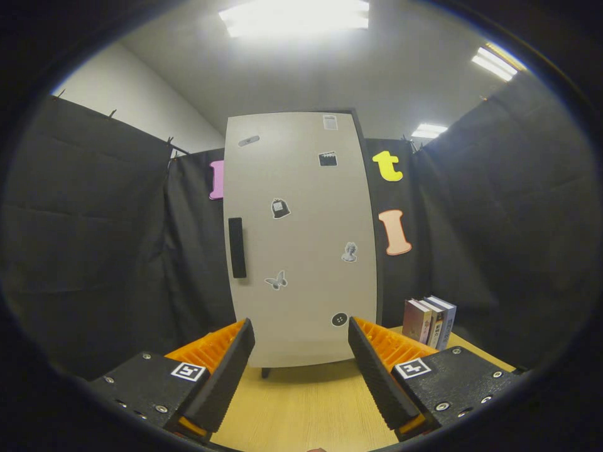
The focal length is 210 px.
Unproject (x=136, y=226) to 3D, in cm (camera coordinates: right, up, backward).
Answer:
(-98.1, 0.7, -93.5)

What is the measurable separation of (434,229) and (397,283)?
43.9 centimetres

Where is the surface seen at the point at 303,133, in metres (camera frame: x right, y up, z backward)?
(0.003, 0.254, -0.446)

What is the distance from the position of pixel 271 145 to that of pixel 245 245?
264 millimetres

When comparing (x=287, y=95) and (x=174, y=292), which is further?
(x=287, y=95)

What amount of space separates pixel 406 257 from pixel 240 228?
43.12 inches

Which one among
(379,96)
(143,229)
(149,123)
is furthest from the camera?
(379,96)

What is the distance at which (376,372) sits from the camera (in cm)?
7.6

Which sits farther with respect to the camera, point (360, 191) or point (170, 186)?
point (170, 186)

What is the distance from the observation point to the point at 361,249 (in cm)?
41.6

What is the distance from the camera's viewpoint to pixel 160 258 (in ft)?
3.414

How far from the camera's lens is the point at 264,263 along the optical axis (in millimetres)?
403

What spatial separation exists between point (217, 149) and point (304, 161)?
51.48 inches

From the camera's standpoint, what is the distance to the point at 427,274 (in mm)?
1028

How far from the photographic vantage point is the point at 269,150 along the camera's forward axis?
437 millimetres

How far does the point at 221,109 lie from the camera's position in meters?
2.227

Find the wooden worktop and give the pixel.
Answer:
[304, 402]

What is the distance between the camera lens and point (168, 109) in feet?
4.857
